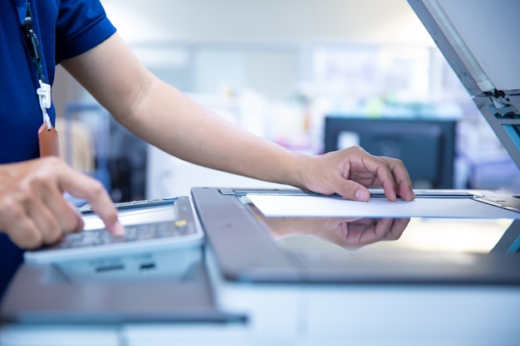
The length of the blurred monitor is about 0.47 m.
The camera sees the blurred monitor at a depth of 2.91 m.
